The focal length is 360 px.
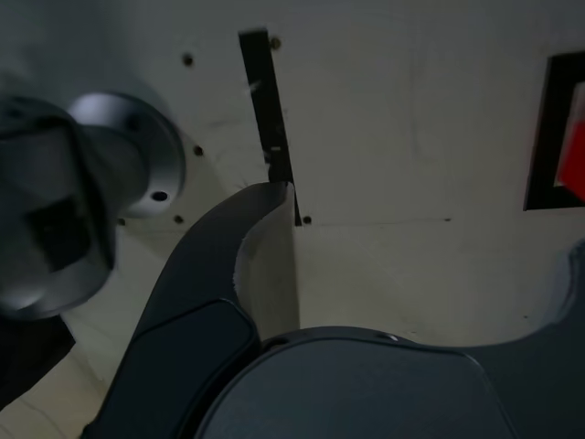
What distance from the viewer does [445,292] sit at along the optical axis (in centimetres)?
31.2

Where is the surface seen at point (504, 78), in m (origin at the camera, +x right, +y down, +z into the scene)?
(0.136, -0.090, 0.225)

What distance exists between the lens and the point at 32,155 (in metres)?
0.176

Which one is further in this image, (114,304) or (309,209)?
(114,304)

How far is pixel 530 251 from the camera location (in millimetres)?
280

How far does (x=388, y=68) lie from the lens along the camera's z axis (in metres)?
0.233

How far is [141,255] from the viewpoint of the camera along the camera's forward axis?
1.148 ft

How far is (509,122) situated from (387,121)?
0.080 meters

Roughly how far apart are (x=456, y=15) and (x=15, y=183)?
10.18 inches

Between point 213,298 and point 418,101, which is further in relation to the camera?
point 418,101

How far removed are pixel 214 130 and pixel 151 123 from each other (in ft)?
0.155

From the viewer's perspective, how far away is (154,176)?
28.1 centimetres

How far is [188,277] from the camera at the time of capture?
0.262 ft

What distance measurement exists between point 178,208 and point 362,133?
6.66 inches

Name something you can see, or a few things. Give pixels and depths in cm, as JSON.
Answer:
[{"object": "tape strip", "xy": [268, 101], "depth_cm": 25.6}, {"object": "red cube", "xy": [574, 147], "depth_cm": 23.8}]

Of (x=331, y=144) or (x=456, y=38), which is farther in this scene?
(x=331, y=144)

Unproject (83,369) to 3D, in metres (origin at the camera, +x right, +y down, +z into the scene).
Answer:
(-0.274, 0.199, 0.468)

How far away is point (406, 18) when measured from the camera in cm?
21.8
